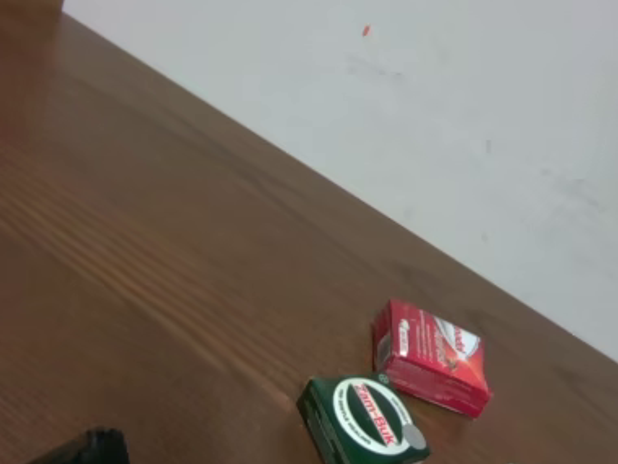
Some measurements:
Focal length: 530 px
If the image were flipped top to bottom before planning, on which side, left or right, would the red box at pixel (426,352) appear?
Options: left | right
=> right
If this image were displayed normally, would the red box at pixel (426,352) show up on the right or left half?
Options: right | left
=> right
